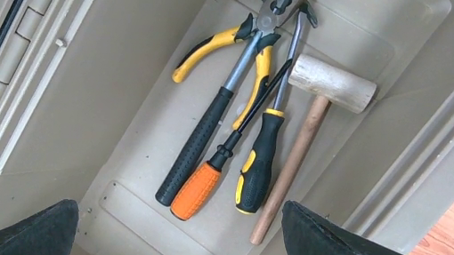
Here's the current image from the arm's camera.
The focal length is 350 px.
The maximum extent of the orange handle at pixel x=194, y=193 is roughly 62 millimetres.
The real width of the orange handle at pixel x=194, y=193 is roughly 26 millimetres.
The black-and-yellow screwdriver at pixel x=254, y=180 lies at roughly 323 millimetres from the camera.
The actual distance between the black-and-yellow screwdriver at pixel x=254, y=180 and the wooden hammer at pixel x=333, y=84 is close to 110 millimetres.
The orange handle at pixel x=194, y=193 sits 344 millimetres from the camera.
